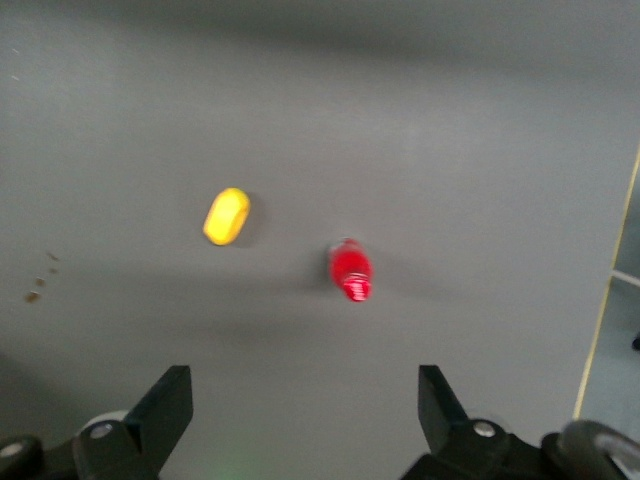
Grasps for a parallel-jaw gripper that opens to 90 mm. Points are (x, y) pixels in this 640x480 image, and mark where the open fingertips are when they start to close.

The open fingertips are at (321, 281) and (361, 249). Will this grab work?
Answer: No

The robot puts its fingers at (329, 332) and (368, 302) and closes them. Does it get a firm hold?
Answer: No

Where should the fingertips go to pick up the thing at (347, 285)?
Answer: [[330, 287], [373, 267]]

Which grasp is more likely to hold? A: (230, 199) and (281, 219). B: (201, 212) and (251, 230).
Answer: B

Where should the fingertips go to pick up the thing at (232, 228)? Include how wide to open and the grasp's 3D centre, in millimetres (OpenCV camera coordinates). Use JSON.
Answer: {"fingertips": [[208, 206], [248, 224]], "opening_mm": 63, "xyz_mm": [-138, -36, 557]}

